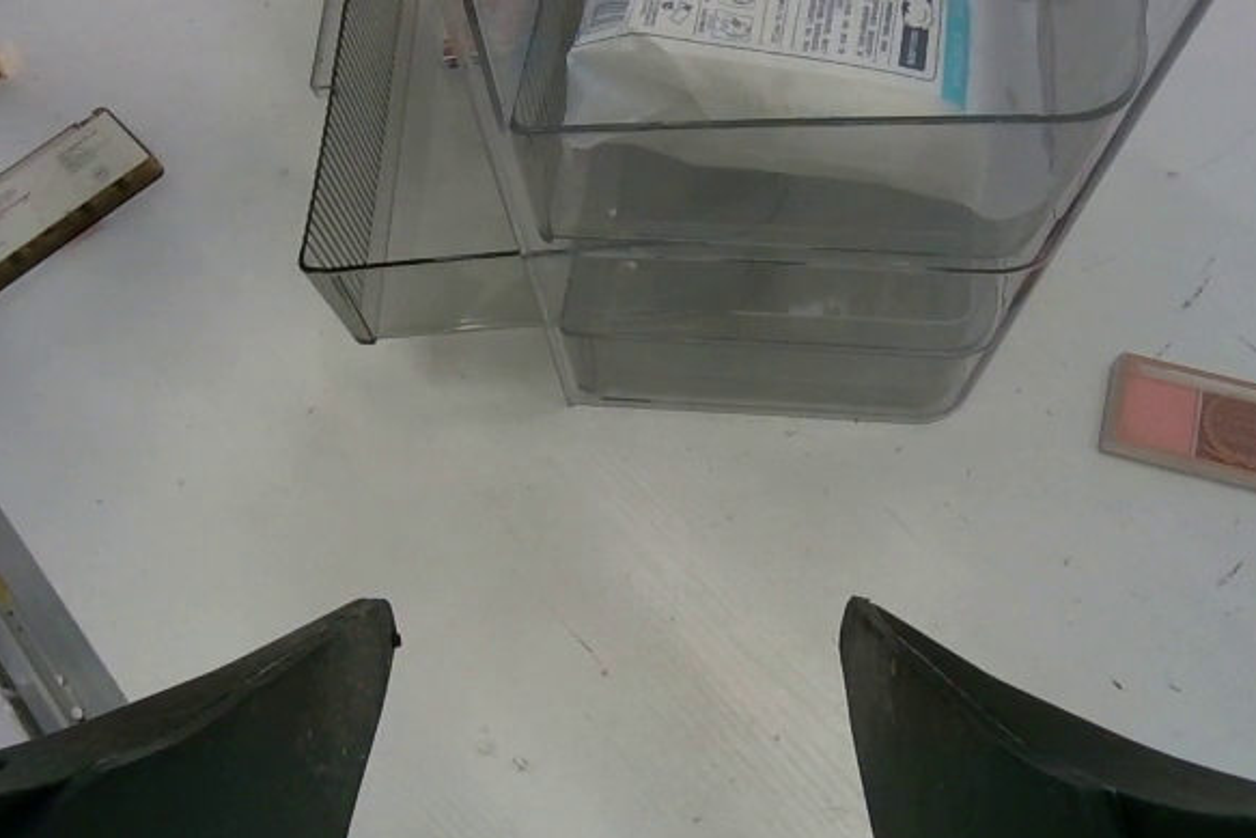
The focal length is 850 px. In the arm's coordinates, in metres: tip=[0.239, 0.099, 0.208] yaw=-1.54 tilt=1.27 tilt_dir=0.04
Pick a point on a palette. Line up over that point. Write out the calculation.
Palette: pixel (1194, 421)
Spot straight below the gripper: (654, 759)
Gap right in the image: about 0.232 m
Gap up in the image: about 0.138 m
Image right, in the arm's axes = (cos(yaw), sin(yaw)) = (cos(-1.54), sin(-1.54)) = (0.031, -1.000)
Image up, in the arm's axes = (-sin(yaw), cos(yaw)) = (1.000, 0.031)
Move = gap right * image right + gap up * image up = 0.232 * (0.031, -1.000) + 0.138 * (1.000, 0.031) = (0.145, -0.228) m
New position = tip + move = (0.239, 0.099) + (0.145, -0.228) = (0.384, -0.129) m
Length of the move = sqrt(0.145^2 + (-0.228)^2) = 0.270 m
Lined up before moving (within 0.02 m)? 0.270 >= 0.02, so no
